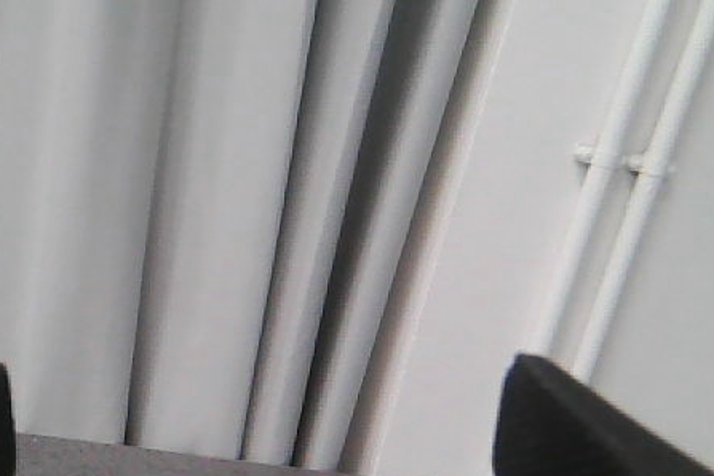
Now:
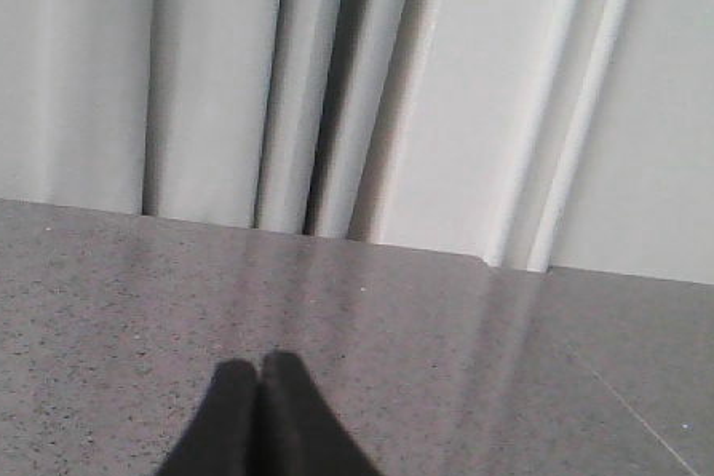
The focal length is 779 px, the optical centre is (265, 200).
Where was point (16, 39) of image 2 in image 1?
[4, 264]
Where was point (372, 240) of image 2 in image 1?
[365, 472]
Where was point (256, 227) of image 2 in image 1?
[243, 458]
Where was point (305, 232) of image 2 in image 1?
[294, 462]
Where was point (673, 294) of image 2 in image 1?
out of view
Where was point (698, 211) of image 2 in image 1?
[706, 449]
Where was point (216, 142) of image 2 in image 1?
[206, 370]
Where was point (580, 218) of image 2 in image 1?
hidden
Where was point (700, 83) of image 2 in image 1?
[710, 326]
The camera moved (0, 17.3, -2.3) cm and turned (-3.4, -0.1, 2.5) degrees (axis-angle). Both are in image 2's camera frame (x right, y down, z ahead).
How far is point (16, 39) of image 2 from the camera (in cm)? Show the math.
Same point in image 1: (4, 264)
Lens distortion: small
With the camera's turn undone = (4, 264) rotated by (3.4, 0.1, -2.5) degrees = (8, 229)
Shift in y = 229 - 39 = 190 px
Pixels from centre = 229 - 200 = 29 px
Depth = (focal length · move down - pixels from centre · move ahead) / shift = (779 · 17.3 - 29 · (-2.3)) / 190 = (13476.7 - (-66.7)) / 190 = 13543.4 / 190 = 71.3 cm
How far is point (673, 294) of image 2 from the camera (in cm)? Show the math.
Same point in image 1: out of view, so can't triangulate
Estimated depth ≈ 81.8 cm
